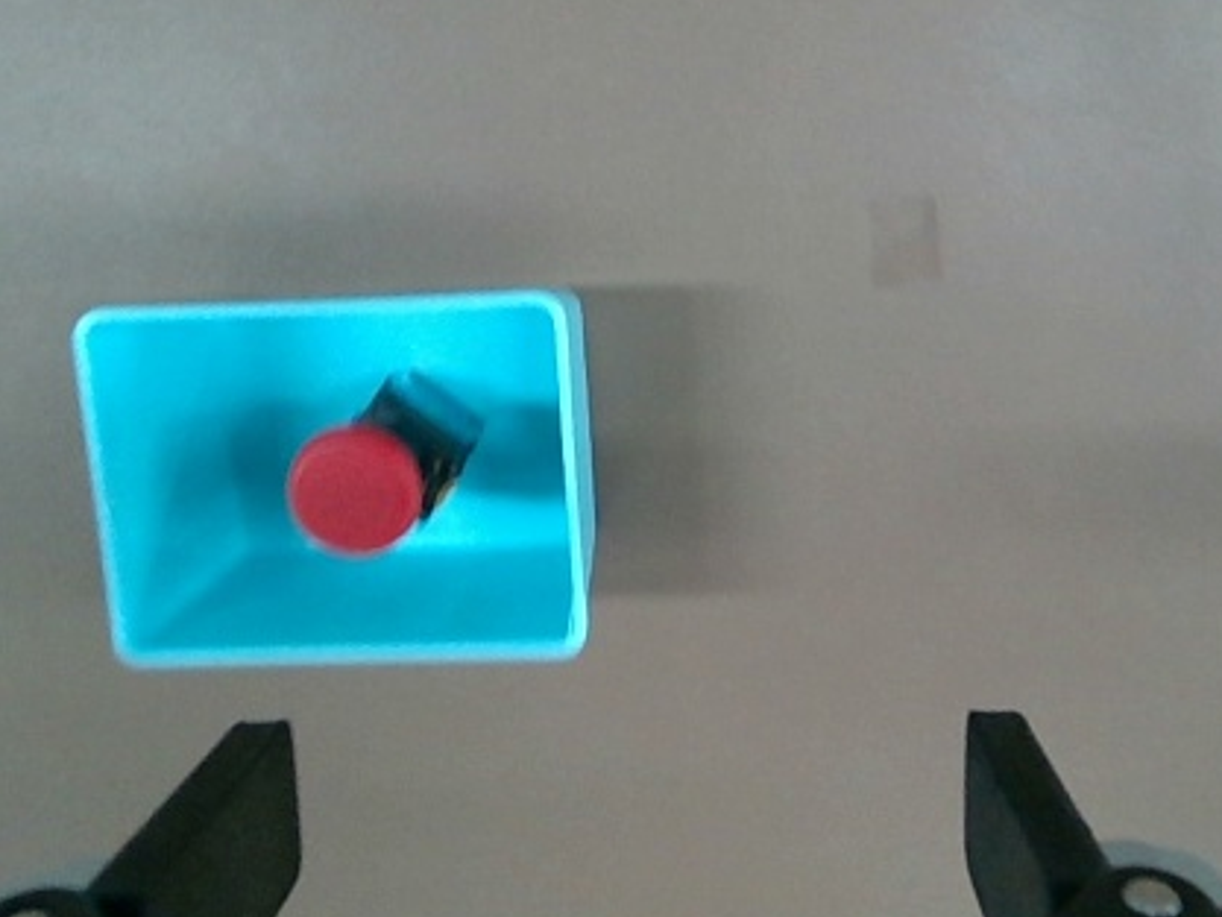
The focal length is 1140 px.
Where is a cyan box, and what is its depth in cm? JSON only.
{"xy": [203, 396], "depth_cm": 38.1}
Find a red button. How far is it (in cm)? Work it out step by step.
Position in the image: (358, 493)
Opposite edges: (288, 489), (420, 489)
Apparent size = 420 - 288 = 132 px
Physical size ≈ 3.7 cm
Distance from the camera = focal length · physical size / apparent size = 1140 · 3.7 / 132 = 32.0 cm
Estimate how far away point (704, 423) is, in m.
0.395
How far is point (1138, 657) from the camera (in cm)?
40.4
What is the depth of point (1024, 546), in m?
0.399
